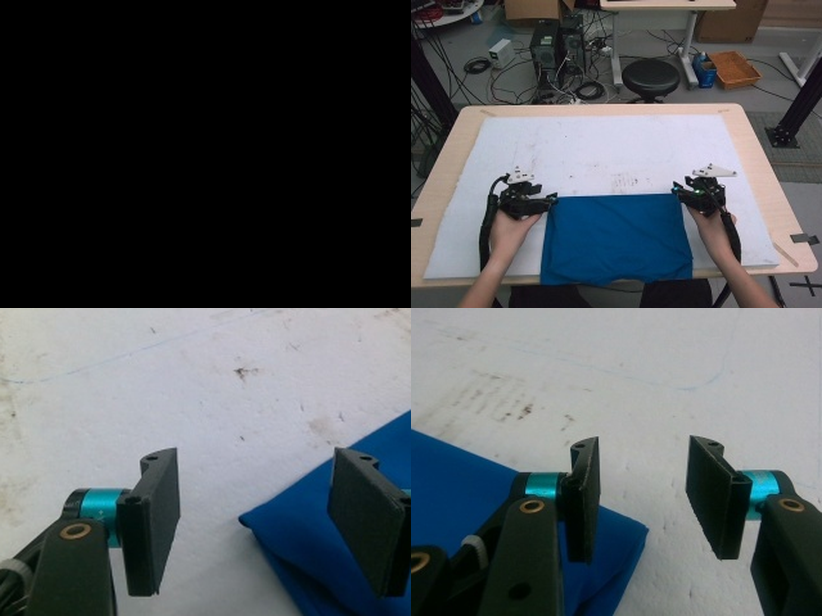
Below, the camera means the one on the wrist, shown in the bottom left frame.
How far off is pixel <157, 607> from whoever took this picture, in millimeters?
Depth: 112 millimeters.
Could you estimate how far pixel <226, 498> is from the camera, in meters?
Somewhere near 0.136 meters.
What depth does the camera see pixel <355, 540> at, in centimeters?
The depth is 8.6 centimeters.
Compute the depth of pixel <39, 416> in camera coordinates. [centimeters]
Roughly 15.4 centimeters.
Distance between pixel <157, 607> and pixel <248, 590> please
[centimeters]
I get 3.3 centimeters.
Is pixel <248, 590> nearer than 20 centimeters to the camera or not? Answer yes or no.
Yes
